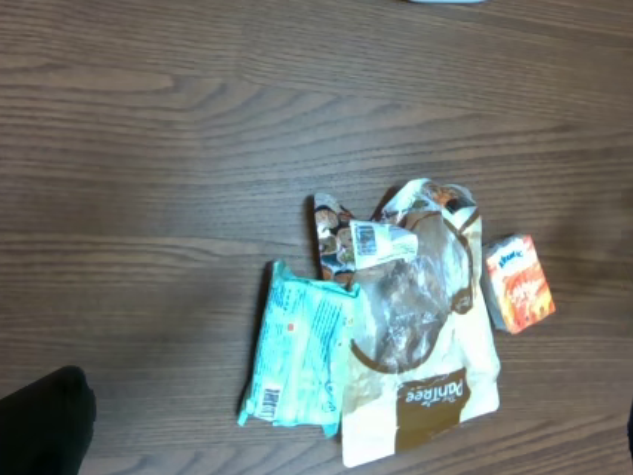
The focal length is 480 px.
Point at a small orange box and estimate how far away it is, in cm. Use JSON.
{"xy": [519, 300], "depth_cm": 41.4}
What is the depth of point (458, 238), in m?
0.40
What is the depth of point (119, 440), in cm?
35.0
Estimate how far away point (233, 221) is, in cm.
37.3
